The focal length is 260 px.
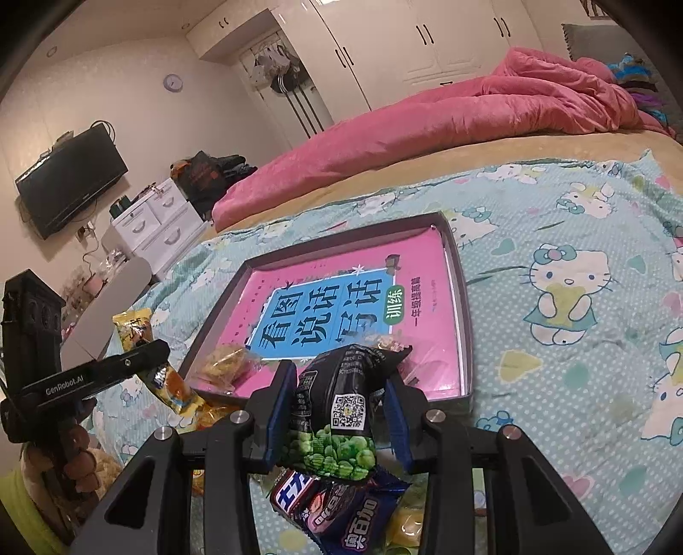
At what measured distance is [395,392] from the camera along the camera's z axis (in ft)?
0.305

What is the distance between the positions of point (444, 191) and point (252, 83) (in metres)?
3.515

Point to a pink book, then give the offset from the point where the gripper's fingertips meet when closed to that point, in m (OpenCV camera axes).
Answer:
(363, 308), offset (0.024, -0.027, 0.134)

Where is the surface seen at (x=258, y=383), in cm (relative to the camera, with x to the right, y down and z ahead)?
(-8.1, 8.5, 24.5)

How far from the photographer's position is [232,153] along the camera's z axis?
2268mm

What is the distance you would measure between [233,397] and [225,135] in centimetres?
286.7

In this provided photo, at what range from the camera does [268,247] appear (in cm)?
46.4

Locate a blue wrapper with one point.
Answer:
[342, 512]

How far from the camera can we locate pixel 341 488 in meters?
0.129

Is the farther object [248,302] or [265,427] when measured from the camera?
[248,302]

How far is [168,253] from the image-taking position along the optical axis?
1315 mm

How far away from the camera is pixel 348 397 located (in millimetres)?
88

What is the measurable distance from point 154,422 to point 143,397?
72mm

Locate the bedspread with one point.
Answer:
(576, 363)

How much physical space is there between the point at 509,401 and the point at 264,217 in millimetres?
633

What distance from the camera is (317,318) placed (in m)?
0.278

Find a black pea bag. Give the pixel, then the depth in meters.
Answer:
[342,406], 0.087 meters

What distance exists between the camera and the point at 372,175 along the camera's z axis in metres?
0.534

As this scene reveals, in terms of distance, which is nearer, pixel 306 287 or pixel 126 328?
pixel 126 328

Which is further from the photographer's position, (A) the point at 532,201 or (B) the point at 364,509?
(A) the point at 532,201

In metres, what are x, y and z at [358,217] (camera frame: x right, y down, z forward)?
(0.033, -0.136, 0.423)
